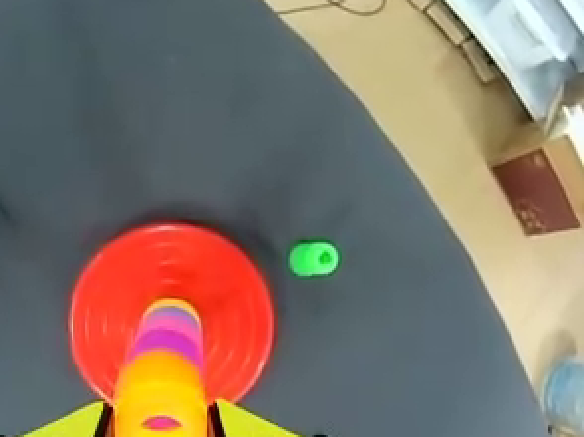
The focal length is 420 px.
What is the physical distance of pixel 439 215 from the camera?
421 mm

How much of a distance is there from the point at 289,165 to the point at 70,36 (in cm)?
24.8

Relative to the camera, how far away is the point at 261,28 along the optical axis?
39.6 centimetres

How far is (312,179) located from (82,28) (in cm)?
26.8

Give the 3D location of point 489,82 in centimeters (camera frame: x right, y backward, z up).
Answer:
(81.9, -149.1, 53.8)

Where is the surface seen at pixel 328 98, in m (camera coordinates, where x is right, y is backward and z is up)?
(0.040, -0.404, 0.117)

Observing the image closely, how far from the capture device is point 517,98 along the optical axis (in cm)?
152.5

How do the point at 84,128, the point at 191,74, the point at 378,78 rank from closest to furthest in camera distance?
the point at 84,128 → the point at 191,74 → the point at 378,78

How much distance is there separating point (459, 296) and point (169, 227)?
11.89 inches

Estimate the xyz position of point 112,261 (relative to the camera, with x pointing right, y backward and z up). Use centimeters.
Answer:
(-14.2, -31.1, -3.3)

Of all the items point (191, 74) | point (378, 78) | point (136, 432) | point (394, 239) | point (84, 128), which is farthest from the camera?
point (378, 78)

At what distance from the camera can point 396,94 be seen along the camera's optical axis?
4.457 feet

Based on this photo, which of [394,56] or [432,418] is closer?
[432,418]

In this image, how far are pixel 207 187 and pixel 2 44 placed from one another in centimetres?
26.0

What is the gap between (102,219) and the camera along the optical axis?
1.090 feet

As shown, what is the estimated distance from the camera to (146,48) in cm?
36.3

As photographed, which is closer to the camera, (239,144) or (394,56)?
(239,144)

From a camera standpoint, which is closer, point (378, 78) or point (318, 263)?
point (318, 263)

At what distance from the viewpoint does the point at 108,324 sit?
0.990ft

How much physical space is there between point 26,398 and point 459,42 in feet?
5.532

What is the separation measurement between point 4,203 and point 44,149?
0.201 ft

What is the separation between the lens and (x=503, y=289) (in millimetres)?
1401

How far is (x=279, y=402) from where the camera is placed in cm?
35.5
